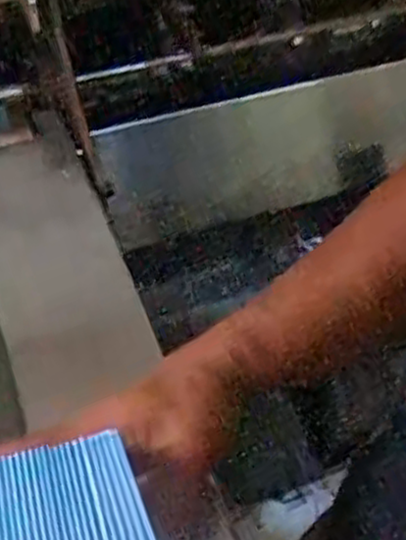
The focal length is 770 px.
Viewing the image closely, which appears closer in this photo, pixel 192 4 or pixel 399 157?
pixel 192 4

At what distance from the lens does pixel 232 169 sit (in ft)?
3.001

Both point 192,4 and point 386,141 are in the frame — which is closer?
point 192,4

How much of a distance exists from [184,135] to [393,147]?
0.932ft

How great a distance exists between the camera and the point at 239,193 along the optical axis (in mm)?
940

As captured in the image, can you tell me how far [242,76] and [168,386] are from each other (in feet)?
1.679

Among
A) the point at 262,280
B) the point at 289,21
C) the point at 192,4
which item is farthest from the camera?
the point at 262,280

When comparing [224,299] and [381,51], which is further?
[224,299]

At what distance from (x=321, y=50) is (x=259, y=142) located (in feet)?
0.408

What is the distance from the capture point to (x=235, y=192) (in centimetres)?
93.8

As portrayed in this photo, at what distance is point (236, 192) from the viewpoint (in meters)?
0.938

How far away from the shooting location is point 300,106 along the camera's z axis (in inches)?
35.15

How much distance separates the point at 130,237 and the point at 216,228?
112 mm

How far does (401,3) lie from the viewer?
2.824 feet

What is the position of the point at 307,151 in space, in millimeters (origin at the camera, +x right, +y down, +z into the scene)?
(127, -144, 933)

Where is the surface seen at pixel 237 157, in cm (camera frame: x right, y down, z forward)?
(4.1, -13.3, 90.7)

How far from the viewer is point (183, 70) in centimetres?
78.9

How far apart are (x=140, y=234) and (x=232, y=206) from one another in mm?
120

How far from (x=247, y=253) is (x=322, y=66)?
255 mm

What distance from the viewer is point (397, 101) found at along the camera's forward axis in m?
0.936

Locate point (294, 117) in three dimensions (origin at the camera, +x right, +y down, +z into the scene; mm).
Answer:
(107, -180, 901)

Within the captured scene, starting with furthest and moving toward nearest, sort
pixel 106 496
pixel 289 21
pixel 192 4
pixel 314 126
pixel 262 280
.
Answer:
pixel 262 280, pixel 314 126, pixel 289 21, pixel 192 4, pixel 106 496

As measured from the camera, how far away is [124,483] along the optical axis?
0.364 m
